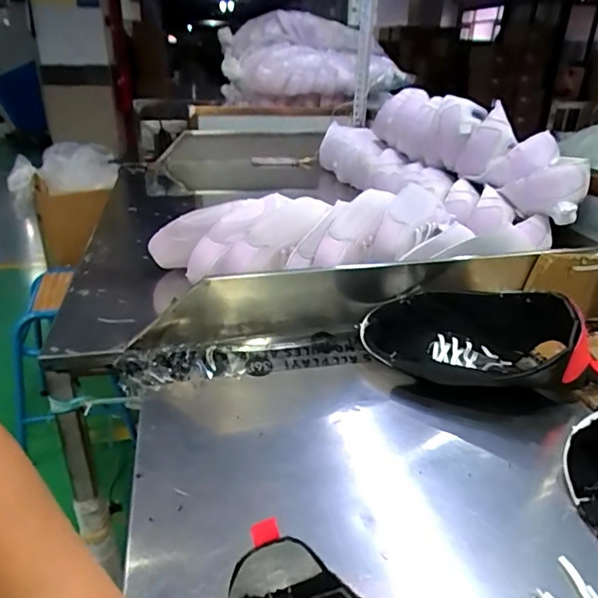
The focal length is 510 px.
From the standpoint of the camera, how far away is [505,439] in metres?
0.534

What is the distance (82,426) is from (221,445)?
0.917 ft

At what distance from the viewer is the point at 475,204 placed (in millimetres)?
874

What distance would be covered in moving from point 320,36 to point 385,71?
0.271 m

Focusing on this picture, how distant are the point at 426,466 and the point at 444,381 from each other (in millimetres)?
164

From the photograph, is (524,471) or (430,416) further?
(430,416)

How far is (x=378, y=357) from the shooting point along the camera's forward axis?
622mm

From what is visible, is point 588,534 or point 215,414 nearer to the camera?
point 588,534

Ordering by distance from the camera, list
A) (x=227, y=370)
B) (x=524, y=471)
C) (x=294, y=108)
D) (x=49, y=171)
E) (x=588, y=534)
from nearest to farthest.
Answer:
(x=588, y=534), (x=524, y=471), (x=227, y=370), (x=294, y=108), (x=49, y=171)

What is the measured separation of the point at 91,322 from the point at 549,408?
639 mm

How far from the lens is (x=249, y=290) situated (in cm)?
62.6

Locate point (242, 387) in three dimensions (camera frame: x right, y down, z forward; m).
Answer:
(-0.066, 0.104, 0.598)

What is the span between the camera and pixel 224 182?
1.853 m

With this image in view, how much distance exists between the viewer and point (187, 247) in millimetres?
806

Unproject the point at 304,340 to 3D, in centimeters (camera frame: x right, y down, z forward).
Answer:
(0.8, 5.5, 66.9)

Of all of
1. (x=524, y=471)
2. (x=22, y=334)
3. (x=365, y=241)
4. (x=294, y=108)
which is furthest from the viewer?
(x=294, y=108)

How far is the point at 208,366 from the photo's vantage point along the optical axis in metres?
0.637

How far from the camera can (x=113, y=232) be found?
1.181m

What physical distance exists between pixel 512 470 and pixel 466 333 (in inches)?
8.43

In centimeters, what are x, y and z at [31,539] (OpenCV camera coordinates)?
(-14.2, 12.8, 27.1)

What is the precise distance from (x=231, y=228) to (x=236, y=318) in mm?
182

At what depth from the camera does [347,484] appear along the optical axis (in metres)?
0.470

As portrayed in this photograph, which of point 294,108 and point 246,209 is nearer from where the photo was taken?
point 246,209
